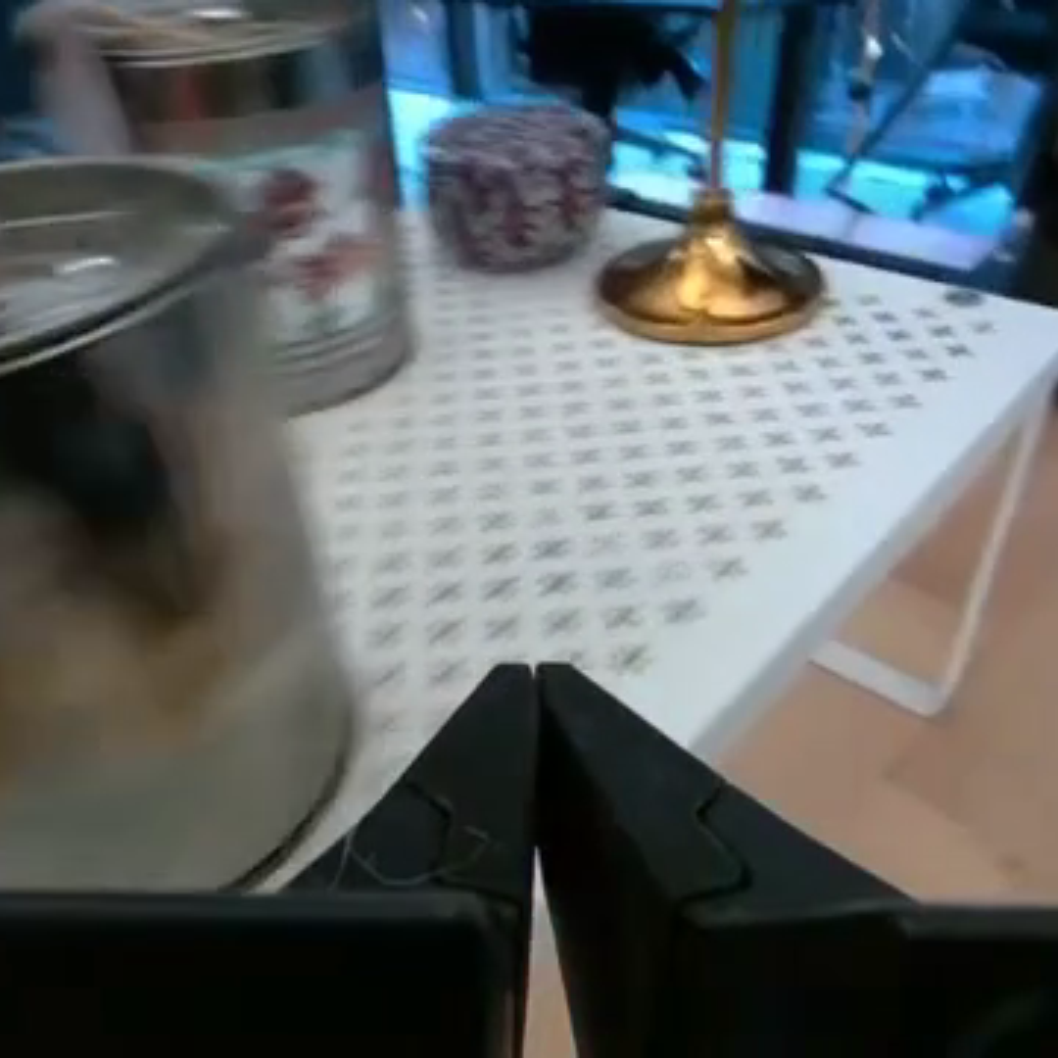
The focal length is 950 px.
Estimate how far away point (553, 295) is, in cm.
29.8
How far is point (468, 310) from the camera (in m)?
0.294
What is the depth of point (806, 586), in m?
0.185
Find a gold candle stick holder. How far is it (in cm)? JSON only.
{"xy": [706, 289], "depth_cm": 26.9}
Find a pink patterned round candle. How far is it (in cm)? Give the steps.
Pixel: (518, 160)
Edge pixels: (430, 194), (603, 180)
Size in pixels = sqrt((603 - 430)^2 + (194 - 180)^2) = 174 px
Real size: about 5.4 cm
Distance = focal length * real size / size in pixels = 950 * 5.4 / 174 = 29.5 cm
